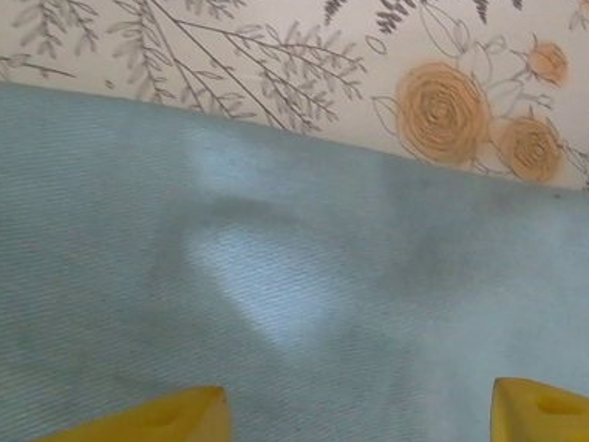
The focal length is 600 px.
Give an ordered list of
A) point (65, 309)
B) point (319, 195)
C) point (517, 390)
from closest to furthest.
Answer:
point (517, 390) → point (65, 309) → point (319, 195)

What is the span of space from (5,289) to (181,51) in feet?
0.30

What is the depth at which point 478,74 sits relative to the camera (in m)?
0.23

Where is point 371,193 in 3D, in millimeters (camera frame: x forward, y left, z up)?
(199, -26, 9)

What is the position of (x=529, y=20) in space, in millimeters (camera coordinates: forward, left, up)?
(240, -98, 84)

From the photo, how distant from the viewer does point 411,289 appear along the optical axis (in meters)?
0.18

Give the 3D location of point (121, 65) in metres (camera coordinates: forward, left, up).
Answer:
(0.196, 0.055, 0.050)

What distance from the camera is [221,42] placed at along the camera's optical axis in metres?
0.20

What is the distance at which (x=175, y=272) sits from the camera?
18.3cm

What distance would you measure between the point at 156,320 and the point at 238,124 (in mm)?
67

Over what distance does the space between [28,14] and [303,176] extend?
9.9 centimetres

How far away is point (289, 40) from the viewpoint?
8.32 inches

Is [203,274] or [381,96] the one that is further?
[381,96]

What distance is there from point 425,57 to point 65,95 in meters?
0.13

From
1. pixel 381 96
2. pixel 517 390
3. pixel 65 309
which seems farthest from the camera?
pixel 381 96

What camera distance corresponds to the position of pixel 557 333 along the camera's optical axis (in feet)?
0.60

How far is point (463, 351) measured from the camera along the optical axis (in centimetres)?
18.3

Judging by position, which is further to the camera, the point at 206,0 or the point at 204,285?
the point at 206,0

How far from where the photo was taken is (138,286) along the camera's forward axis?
17.9 centimetres

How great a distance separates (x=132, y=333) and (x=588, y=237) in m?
0.14

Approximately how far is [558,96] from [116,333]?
7.50 inches

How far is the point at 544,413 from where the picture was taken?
0.254ft
